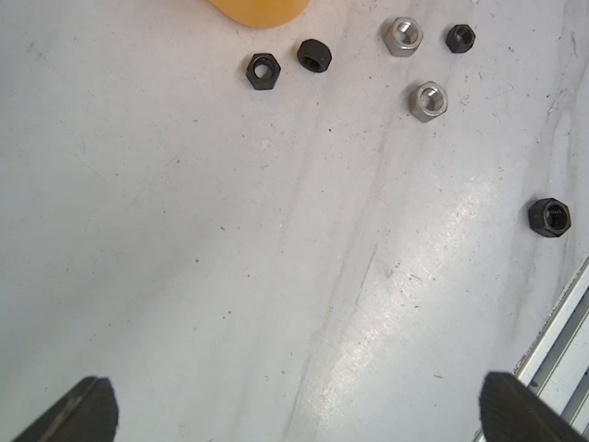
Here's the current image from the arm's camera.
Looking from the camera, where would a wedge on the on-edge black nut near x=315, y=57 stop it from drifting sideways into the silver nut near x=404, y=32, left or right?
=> right
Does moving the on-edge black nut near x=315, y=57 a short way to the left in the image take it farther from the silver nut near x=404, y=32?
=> yes
